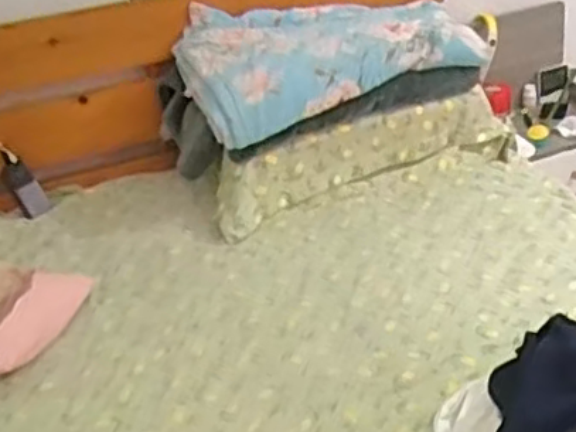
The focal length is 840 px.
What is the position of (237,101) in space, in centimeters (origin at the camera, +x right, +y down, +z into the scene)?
(-9.4, -21.8, 163.3)

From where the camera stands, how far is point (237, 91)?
163.6cm

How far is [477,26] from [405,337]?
1009 millimetres

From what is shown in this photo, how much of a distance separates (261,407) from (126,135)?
3.175ft

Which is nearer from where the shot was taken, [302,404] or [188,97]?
[302,404]

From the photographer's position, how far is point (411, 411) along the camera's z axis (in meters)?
1.163

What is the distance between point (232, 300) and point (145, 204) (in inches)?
15.84

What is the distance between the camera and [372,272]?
1457 mm

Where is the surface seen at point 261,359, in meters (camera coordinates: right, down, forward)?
(-0.041, 0.226, 1.326)

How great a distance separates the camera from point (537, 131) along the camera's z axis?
200.4cm

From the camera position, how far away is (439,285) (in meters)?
1.406

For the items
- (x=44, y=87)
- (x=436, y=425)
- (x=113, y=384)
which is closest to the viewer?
(x=436, y=425)

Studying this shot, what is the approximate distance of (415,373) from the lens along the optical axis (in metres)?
1.230

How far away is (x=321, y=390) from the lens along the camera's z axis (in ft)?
4.078

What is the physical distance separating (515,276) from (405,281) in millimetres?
191

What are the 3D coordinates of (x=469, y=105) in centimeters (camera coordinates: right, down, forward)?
(37.7, -23.1, 172.2)

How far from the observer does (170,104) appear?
1.842m

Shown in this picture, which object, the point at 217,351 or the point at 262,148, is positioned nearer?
the point at 217,351

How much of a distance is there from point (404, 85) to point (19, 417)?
3.066 feet

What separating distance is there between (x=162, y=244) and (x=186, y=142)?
268mm

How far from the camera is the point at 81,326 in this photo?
1.458 metres

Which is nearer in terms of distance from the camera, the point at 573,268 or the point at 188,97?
the point at 573,268

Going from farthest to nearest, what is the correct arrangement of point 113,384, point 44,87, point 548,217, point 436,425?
point 44,87 → point 548,217 → point 113,384 → point 436,425
